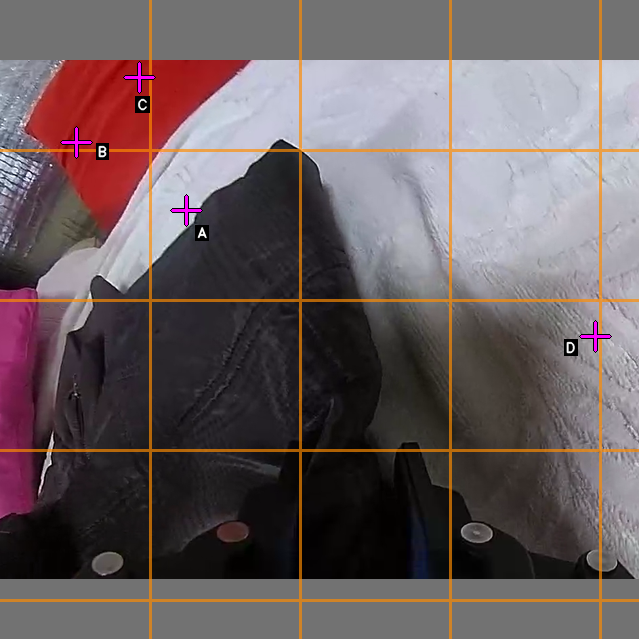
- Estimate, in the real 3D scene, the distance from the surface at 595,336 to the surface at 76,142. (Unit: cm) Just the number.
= 80.4
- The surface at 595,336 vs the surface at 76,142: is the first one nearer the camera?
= Yes.
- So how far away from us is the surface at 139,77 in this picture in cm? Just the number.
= 53.8
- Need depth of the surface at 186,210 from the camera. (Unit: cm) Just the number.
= 34.3
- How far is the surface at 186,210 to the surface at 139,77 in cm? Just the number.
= 39.0
